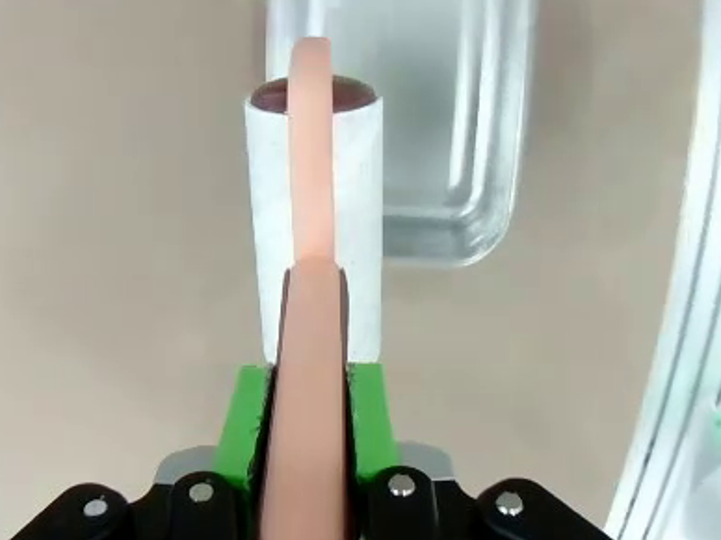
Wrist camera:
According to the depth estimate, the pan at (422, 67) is 378 mm from the camera.
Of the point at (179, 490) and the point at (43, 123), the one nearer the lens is the point at (179, 490).
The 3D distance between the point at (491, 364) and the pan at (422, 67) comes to 196 mm.
